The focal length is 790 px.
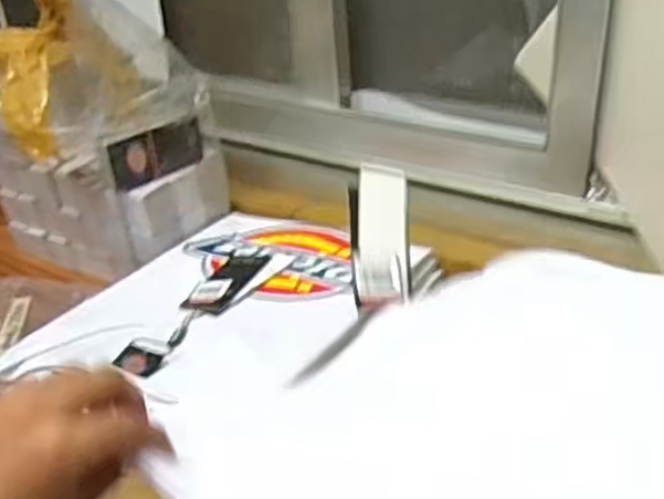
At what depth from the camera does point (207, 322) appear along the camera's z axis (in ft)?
2.337

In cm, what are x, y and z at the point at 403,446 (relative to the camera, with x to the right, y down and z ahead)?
(3.8, 10.4, 41.2)

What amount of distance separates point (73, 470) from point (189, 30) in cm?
74.6

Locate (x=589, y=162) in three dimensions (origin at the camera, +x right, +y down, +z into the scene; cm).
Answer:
(23.0, -7.6, 74.2)

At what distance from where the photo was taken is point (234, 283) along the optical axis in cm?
77.4

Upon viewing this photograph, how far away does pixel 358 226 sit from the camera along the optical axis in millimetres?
640

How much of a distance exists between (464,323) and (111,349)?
0.304m

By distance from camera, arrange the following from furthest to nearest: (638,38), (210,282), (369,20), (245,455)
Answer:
(369,20) > (210,282) > (638,38) > (245,455)

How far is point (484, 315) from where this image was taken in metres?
0.555

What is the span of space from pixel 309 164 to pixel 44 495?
2.084 ft

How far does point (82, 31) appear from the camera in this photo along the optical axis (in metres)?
0.801

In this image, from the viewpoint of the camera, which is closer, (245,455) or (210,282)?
(245,455)

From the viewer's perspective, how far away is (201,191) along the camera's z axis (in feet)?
2.895

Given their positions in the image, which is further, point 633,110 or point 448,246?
point 448,246

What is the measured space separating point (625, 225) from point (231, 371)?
38.1 cm

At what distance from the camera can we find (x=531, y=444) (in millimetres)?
413

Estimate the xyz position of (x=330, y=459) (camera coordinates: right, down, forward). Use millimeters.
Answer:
(0, 107, 394)

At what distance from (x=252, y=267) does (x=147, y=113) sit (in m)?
0.191

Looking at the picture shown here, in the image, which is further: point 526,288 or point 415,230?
point 415,230

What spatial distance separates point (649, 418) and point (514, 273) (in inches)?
7.75

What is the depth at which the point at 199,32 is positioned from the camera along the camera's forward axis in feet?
3.186

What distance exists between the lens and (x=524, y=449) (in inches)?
16.10

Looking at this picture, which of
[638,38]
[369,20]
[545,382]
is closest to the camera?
[545,382]
